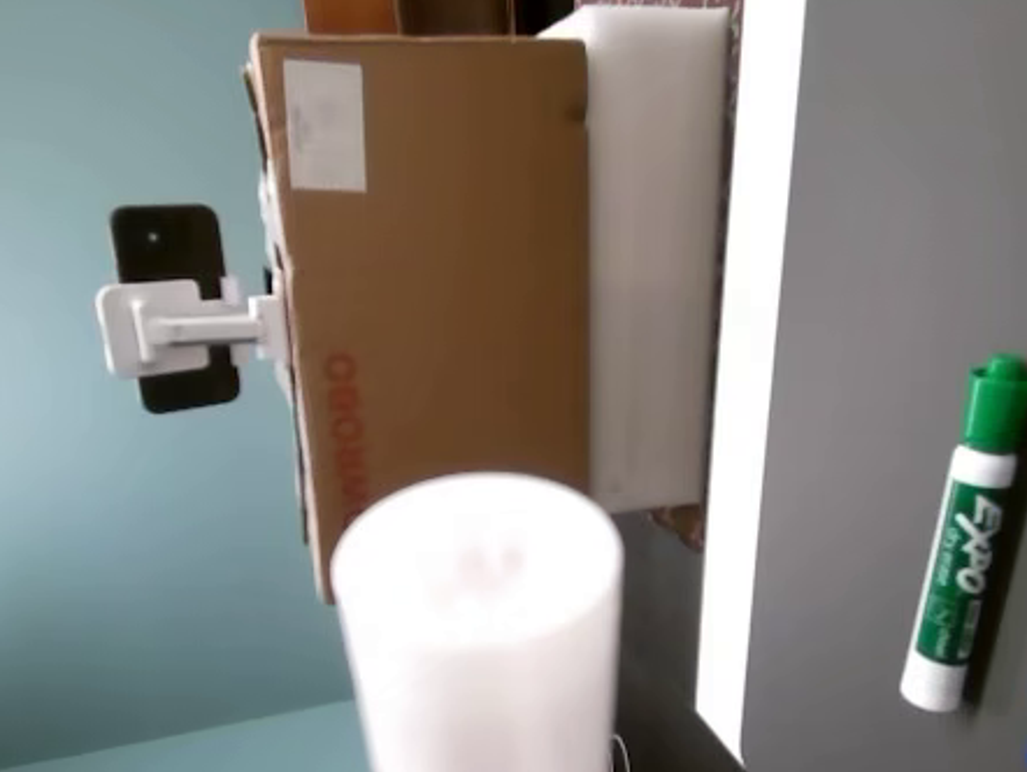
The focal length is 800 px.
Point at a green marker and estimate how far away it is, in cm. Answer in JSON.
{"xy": [1000, 396], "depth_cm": 23.6}
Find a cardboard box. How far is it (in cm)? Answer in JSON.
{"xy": [426, 163], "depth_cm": 59.8}
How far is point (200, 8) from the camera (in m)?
2.158
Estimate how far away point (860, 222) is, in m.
0.305
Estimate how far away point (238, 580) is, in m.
2.723
